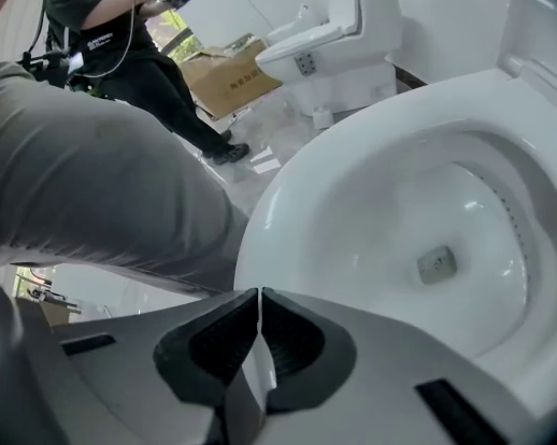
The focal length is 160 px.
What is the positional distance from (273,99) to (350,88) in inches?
27.48

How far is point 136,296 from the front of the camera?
768 millimetres

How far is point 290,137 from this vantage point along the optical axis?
83.2cm

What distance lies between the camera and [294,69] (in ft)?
1.750

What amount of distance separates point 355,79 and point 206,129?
2.719 feet

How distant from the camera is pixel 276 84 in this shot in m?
1.152

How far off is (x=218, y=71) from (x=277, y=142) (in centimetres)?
94.6

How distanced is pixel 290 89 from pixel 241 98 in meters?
0.762

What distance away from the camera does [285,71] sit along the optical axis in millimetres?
559

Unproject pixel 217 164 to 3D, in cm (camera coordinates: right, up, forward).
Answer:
(-40.3, 38.2, 99.1)

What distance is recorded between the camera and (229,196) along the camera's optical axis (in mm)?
822

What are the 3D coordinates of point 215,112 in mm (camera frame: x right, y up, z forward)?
(-596, 1068, 1293)

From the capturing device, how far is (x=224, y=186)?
87.5 centimetres

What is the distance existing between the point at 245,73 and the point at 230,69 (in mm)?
134

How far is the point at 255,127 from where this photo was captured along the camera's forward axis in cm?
102.0

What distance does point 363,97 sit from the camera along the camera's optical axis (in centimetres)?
68.3

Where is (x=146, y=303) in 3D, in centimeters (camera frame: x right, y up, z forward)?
(-73.1, -48.4, 71.1)

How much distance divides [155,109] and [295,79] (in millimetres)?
685
